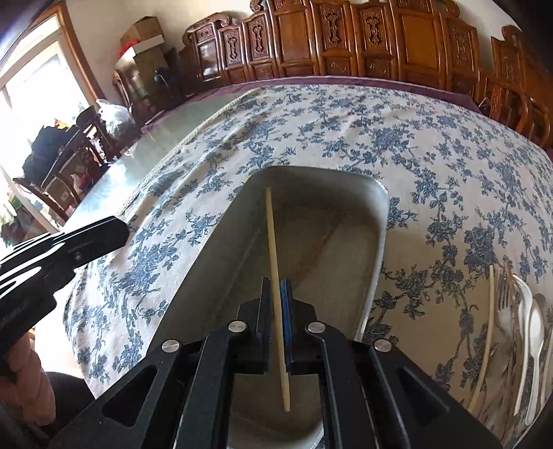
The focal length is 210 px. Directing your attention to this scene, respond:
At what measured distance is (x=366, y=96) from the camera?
0.383 metres

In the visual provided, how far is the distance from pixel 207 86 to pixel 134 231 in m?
1.595

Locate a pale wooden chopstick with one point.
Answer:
(271, 235)

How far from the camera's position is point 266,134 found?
0.347m

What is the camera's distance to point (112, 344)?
173 millimetres

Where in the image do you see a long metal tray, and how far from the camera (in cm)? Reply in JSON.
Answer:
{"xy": [377, 221], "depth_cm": 17.1}

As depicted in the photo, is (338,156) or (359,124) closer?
(338,156)

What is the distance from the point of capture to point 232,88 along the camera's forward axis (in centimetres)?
112.8

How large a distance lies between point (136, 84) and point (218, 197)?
72.25 inches

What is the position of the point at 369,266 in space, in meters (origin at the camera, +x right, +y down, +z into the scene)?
(0.080, 0.028, 0.167)

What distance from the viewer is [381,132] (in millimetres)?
281

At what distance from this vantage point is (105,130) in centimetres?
92.1

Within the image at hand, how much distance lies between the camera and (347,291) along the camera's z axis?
0.161 m

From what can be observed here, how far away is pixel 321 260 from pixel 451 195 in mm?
182

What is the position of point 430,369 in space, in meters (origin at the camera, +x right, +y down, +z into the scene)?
(0.117, 0.103, 0.103)

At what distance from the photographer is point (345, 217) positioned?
0.199 m

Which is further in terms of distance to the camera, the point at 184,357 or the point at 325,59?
the point at 325,59

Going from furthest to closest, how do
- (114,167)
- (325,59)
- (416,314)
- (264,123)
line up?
(325,59)
(114,167)
(264,123)
(416,314)

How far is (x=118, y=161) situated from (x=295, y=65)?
3.515 ft
